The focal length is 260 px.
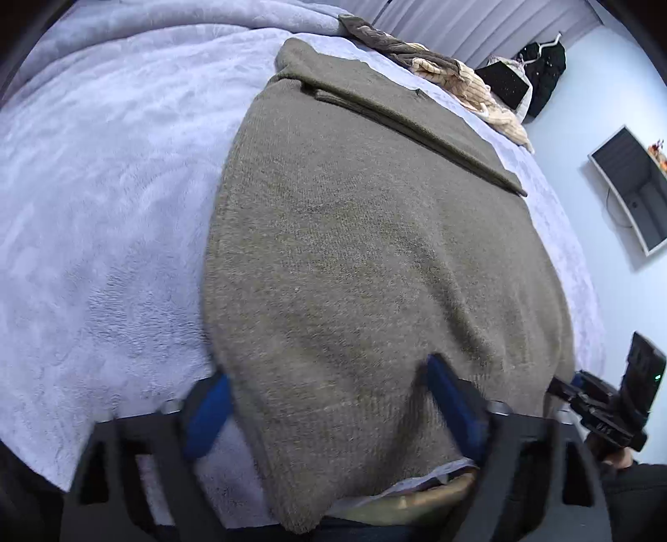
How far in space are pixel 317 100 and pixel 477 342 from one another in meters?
0.245

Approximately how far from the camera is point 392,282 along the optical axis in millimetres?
130

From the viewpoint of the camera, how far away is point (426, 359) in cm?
11.9

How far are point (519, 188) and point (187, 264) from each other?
45.6cm

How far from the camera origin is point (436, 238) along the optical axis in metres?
0.168

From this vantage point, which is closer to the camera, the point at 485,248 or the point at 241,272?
the point at 241,272

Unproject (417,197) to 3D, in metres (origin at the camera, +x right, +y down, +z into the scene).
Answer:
(0.062, -0.067, 0.181)

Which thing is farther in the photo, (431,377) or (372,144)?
(372,144)

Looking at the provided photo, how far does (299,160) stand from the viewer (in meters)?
0.143

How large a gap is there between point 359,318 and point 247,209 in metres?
0.074

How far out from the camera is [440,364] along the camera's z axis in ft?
0.351

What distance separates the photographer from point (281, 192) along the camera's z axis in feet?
0.418

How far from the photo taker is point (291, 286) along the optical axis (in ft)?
0.359

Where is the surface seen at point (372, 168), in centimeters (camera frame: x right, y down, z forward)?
(2.7, -8.5, 17.2)

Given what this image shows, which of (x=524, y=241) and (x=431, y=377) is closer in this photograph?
(x=431, y=377)

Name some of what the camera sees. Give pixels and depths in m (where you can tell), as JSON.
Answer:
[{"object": "olive-brown knit sweater", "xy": [354, 249], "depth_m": 0.130}, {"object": "lilac fleece blanket", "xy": [104, 208]}, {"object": "screen", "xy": [633, 187]}, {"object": "sleeve folded", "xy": [417, 109], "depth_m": 0.320}]

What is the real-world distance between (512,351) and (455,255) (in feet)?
0.290

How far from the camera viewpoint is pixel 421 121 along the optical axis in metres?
0.287
